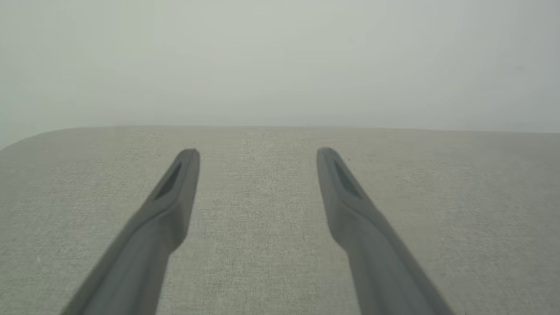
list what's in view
Two grey gripper fingers, a greyish-beige textured surface and a pale wall behind it.
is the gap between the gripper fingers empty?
Yes, there's nothing held between the fingers.
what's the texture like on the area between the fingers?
It has a fine, grainy, fabric-like texture.
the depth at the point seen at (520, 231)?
11.3 inches
